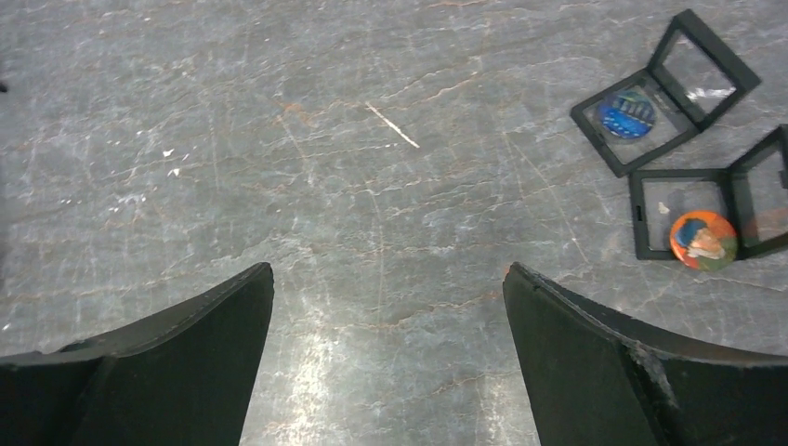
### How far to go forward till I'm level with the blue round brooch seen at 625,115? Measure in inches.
7.2 in more.

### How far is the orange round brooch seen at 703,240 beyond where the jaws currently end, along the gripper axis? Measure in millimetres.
Approx. 88 mm.

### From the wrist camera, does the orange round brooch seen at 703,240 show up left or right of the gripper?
It's right for the orange round brooch seen at 703,240.

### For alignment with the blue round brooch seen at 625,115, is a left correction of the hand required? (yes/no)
No.

